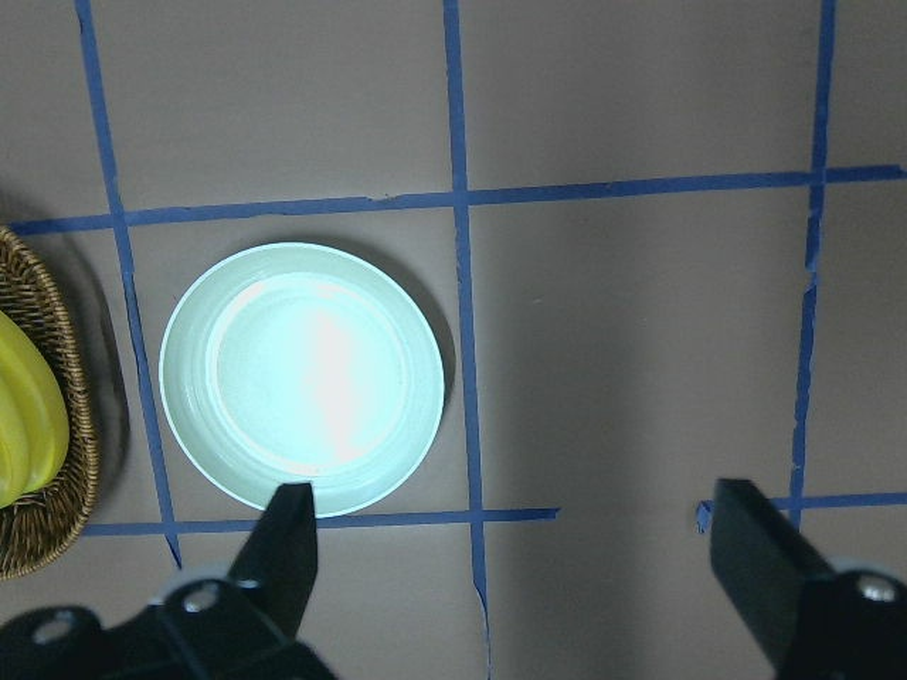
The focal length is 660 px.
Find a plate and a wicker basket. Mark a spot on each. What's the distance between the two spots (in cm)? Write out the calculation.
Plate: pixel (301, 369), depth ≈ 47.2 cm
Wicker basket: pixel (46, 520), depth ≈ 49.2 cm
Difference in the image plane ≈ 22.6 cm
Depth difference = 49.2 - 47.2 = 2.0 cm
Distance = sqrt(difference in the image plane^2 + depth difference^2) = sqrt(22.6^2 + 2.0^2) = 22.7 cm
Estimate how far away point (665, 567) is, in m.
0.510
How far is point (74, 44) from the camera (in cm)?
43.0
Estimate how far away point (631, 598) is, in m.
0.517
